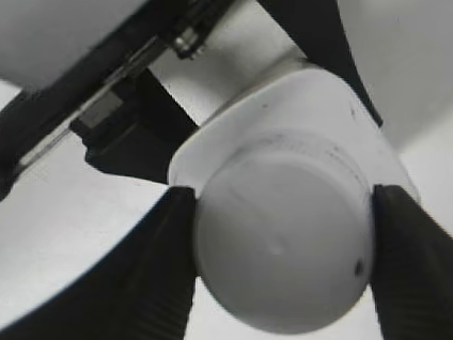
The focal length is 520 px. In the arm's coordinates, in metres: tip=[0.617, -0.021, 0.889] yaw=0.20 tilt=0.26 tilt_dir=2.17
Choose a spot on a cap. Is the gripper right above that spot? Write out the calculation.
Cap: at (280, 247)
Going straight down, the gripper lands at: (285, 225)
Offset right in the image ≈ 0.001 m
Offset up in the image ≈ 0.004 m
Image right, in the arm's axes = (cos(yaw), sin(yaw)) = (cos(0.20), sin(0.20)) = (0.980, 0.199)
Image up, in the arm's axes = (-sin(yaw), cos(yaw)) = (-0.199, 0.980)
Move = offset right × image right + offset up × image up = 0.001 × (0.980, 0.199) + 0.004 × (-0.199, 0.980) = (0.000, 0.004) m
Goal = tip + move = (0.617, -0.021) + (0.000, 0.004) = (0.617, -0.017) m
Distance to move = √(0.000² + 0.004²) = 0.004 m
Lined up (within 0.02 m)? 0.004 < 0.02, so yes
